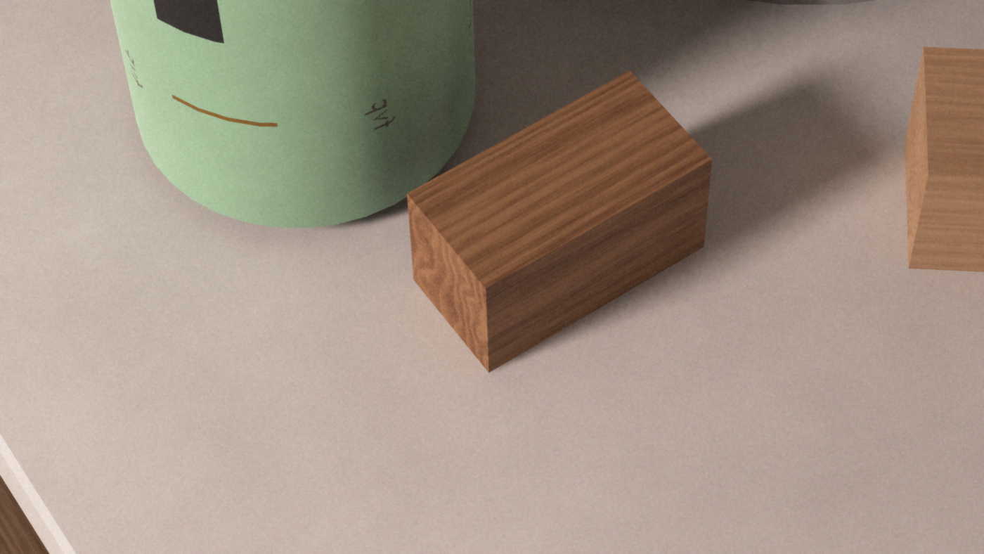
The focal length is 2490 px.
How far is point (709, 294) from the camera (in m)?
0.61
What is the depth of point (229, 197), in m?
0.61
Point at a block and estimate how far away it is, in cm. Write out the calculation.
Position in the image: (559, 219)
Opposite edges: (426, 295), (693, 139)
Apparent size = √((693 − 426)² + (295 − 139)²) = 309 px
Real size ≈ 7.6 cm
Depth = focal length × real size / apparent size = 2490 × 7.6 / 309 = 61.2 cm
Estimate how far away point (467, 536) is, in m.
0.57
